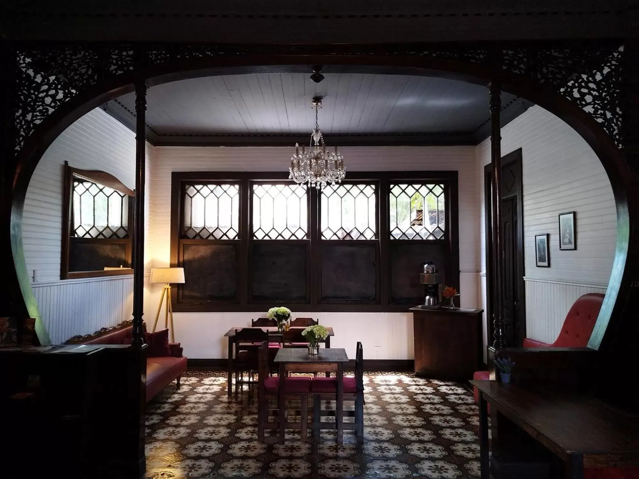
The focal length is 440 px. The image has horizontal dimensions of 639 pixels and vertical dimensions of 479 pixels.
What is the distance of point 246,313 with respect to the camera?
7.29m

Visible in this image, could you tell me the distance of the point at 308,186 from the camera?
726 centimetres

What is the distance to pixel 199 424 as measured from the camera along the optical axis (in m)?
4.66

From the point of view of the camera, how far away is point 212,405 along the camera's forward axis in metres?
5.30

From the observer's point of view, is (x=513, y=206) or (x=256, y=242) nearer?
(x=513, y=206)

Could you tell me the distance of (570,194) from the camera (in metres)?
4.72

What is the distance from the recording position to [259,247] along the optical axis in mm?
7387

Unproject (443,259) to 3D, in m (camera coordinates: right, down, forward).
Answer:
(2.09, 0.34, 7.36)

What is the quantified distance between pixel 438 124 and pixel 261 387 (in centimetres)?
476

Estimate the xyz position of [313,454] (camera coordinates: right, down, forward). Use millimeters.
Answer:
(-53, 1940, 3947)

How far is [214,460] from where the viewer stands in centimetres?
379

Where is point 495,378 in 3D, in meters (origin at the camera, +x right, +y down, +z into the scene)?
(1.34, 1.06, 3.33)

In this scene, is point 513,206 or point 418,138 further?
point 418,138

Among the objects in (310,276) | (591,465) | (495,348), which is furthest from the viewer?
(310,276)

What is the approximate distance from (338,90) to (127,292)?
4051 millimetres

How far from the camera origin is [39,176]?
439 cm

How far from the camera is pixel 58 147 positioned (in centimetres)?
472

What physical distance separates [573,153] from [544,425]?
130 inches

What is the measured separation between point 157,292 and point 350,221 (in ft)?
11.3

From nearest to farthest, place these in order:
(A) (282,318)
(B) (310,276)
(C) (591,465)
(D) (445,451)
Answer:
(C) (591,465)
(D) (445,451)
(A) (282,318)
(B) (310,276)

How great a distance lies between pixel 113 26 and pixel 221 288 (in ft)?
15.1

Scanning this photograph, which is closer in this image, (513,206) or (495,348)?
(495,348)

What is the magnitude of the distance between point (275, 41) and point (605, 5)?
2.58m
